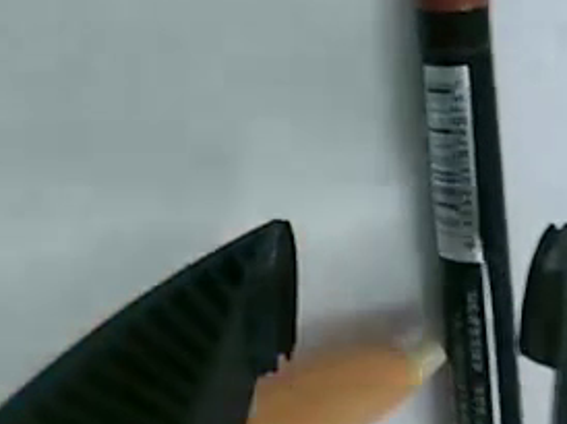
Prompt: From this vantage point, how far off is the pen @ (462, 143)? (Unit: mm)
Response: It's about 148 millimetres away.

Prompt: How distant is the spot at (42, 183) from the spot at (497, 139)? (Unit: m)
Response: Around 0.071 metres.

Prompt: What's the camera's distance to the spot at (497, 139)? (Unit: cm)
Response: I'd estimate 14.9 centimetres.

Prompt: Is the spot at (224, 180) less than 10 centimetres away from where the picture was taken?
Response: no

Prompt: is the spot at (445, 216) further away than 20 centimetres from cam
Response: no

